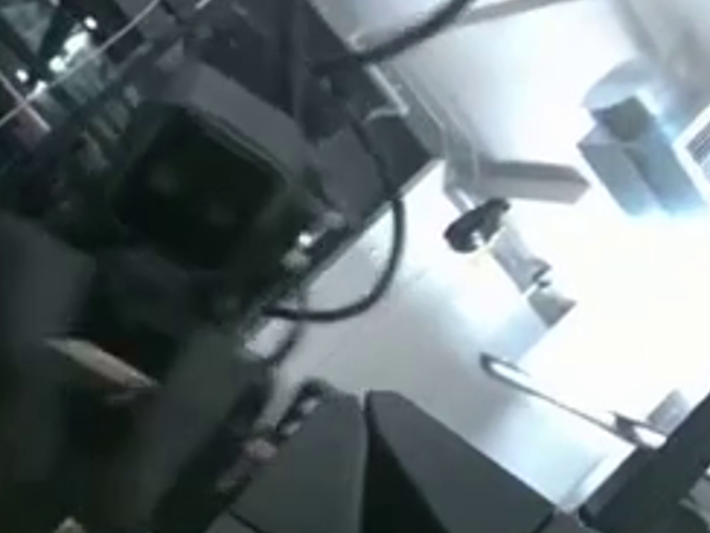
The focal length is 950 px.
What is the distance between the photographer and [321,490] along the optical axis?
7.8cm

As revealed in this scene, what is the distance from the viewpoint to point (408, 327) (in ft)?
16.382

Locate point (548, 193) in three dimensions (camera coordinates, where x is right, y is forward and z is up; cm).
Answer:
(90.7, 457.9, 34.7)

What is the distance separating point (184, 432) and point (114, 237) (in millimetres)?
62

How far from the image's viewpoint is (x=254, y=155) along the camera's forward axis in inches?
10.41

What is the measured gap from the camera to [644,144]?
303.1 centimetres

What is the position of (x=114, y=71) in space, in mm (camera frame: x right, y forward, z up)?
(-1170, 4486, 943)

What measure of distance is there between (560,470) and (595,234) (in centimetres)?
123.0

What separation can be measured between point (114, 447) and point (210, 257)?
0.209 ft

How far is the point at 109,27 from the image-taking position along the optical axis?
4461 millimetres

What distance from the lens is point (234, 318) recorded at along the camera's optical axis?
276 mm

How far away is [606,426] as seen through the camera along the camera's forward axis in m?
3.959

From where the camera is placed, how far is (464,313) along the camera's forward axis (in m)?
5.051

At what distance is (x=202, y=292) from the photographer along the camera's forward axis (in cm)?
27.7

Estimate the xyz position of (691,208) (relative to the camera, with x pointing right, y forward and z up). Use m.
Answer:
(1.064, 3.101, 0.186)

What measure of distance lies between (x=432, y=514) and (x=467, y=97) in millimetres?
4618
